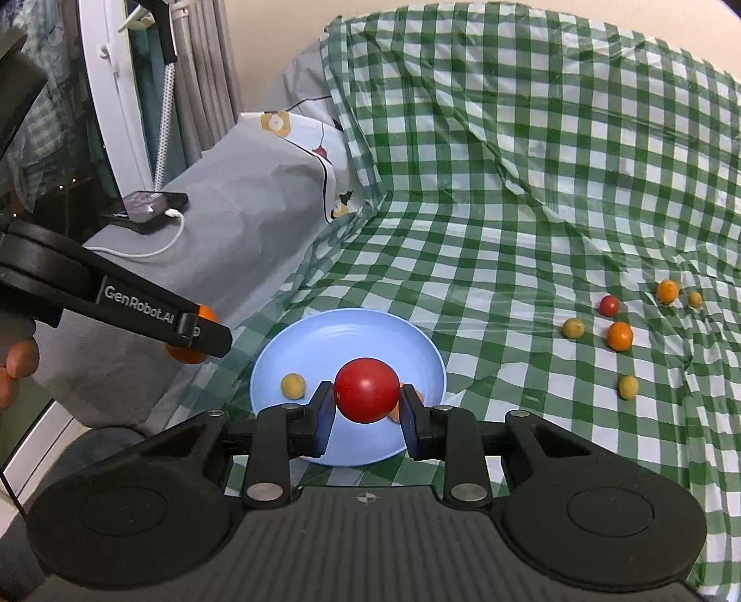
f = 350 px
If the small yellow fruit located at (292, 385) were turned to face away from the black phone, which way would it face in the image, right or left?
right

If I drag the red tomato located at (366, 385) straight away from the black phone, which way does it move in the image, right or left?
right

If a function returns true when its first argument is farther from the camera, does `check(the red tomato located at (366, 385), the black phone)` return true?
no

